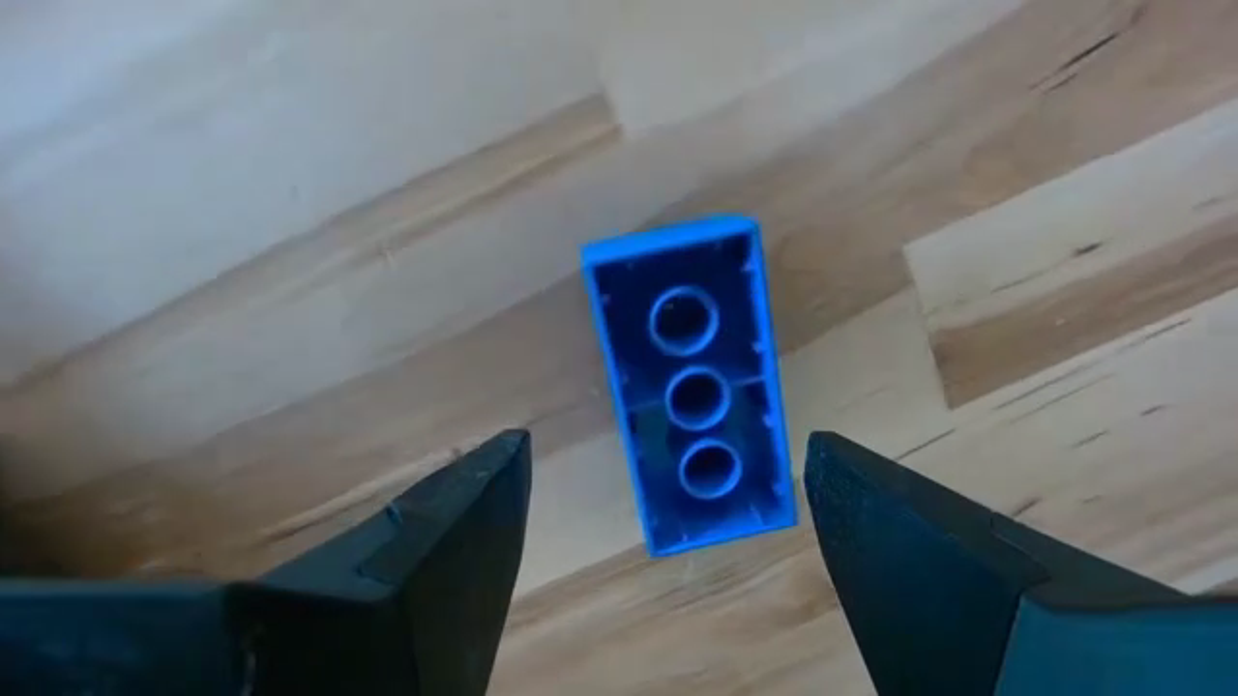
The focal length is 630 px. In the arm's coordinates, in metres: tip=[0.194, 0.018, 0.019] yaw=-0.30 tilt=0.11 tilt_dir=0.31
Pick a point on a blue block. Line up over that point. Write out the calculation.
Blue block: pixel (689, 383)
Where the gripper would land: (672, 440)
Offset right in the picture ≈ 0.003 m
Offset up in the picture ≈ 0.010 m
Picture right, in the arm's axes = (cos(yaw), sin(yaw)) = (cos(-0.30), sin(-0.30)) = (0.955, -0.296)
Picture up, in the arm's axes = (-sin(yaw), cos(yaw)) = (0.296, 0.955)
Move = offset right × picture right + offset up × picture up = 0.003 × (0.955, -0.296) + 0.010 × (0.296, 0.955) = (0.006, 0.009) m
Goal = tip + move = (0.194, 0.018) + (0.006, 0.009) = (0.200, 0.027) m
Length of the move = √(0.006² + 0.009²) = 0.011 m
Lined up before the move (within 0.02 m)? 0.011 < 0.02, so yes
